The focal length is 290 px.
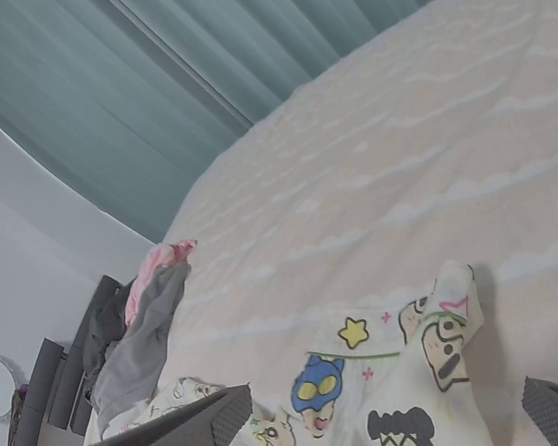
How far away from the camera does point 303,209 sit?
37.5cm

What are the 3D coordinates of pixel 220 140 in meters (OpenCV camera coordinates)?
(-0.342, -0.460, 1.681)

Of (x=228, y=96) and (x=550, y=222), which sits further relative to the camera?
(x=228, y=96)

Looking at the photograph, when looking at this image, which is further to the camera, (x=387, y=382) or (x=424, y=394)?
(x=387, y=382)

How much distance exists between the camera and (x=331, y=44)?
1135 millimetres

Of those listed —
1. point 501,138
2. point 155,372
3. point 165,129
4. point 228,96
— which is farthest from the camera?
point 165,129

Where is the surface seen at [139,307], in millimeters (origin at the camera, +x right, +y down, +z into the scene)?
(-304, 169, 610)

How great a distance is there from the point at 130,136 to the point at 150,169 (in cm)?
26.6

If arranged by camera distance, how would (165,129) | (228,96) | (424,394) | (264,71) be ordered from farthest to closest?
1. (165,129)
2. (228,96)
3. (264,71)
4. (424,394)

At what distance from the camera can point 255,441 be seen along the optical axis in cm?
20.9

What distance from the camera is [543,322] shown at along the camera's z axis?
0.323ft

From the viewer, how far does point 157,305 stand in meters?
0.590

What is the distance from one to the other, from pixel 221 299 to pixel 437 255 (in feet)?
1.072

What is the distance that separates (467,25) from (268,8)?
98.3 centimetres

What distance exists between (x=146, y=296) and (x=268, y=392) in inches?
18.94

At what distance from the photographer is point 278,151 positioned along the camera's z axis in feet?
2.244

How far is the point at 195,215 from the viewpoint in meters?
1.014

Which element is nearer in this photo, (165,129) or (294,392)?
(294,392)

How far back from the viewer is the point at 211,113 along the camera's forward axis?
5.105 ft

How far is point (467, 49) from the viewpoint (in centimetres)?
31.4

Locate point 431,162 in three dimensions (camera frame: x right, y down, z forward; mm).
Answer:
(135, -58, 236)

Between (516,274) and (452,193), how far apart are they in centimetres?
9.0

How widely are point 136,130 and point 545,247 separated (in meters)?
2.058
